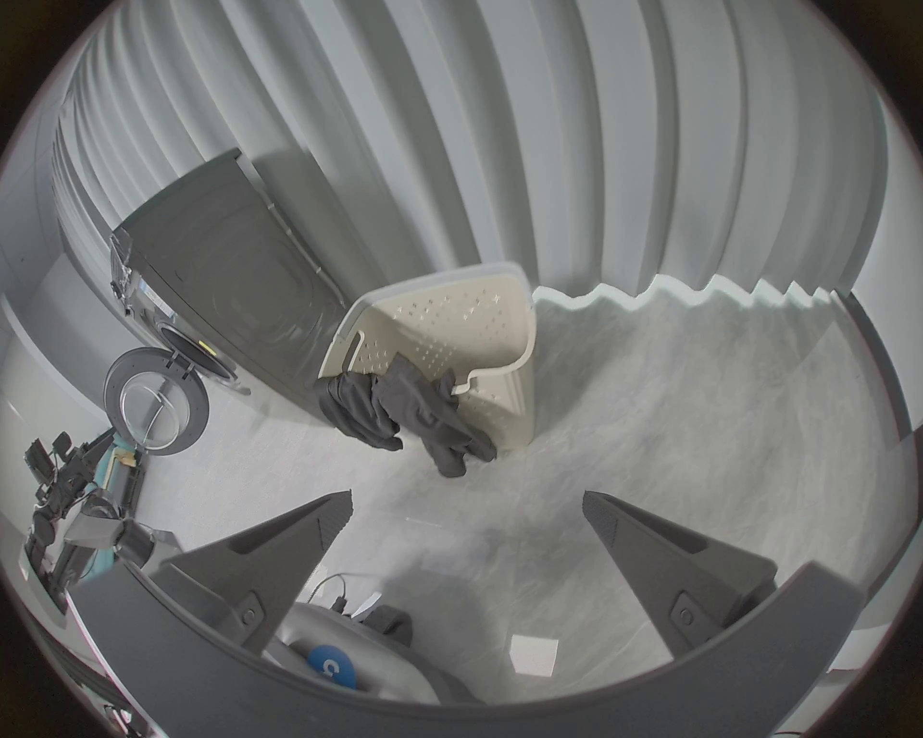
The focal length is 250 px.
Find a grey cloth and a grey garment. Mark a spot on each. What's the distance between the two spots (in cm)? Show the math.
Grey cloth: pixel (354, 400), depth ~ 36.2 cm
Grey garment: pixel (418, 406), depth ~ 33.7 cm
Offset in the image plane ~ 10.5 cm
Depth offset = 36.2 - 33.7 = 2.5 cm
Distance = sqrt(offset in the image plane**2 + depth offset**2) = sqrt(10.5**2 + 2.5**2) = 10.8 cm
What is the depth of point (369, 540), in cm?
54.6
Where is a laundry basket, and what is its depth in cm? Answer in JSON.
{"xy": [469, 321], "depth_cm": 55.9}
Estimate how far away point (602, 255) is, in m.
0.69
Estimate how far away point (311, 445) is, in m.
0.79
